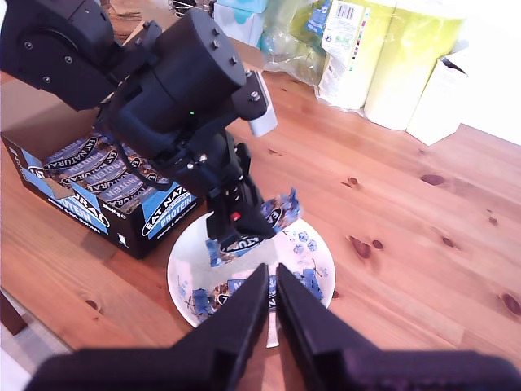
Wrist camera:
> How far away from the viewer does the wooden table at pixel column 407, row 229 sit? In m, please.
0.541 m
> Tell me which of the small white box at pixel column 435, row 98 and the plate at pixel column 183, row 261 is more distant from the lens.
the small white box
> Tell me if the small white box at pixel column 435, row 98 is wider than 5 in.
no
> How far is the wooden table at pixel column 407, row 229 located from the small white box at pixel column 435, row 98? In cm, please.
26.0 cm
